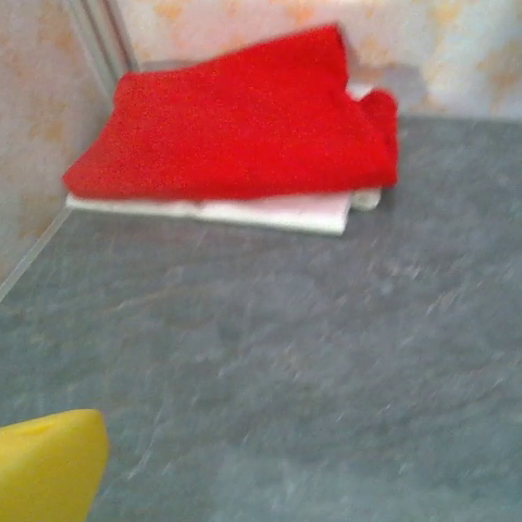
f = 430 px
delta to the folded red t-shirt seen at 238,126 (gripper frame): Left 7 cm; up 1 cm; forward 33 cm
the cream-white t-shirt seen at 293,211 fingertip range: 26 cm
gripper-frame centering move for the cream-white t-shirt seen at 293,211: Left 2 cm; down 4 cm
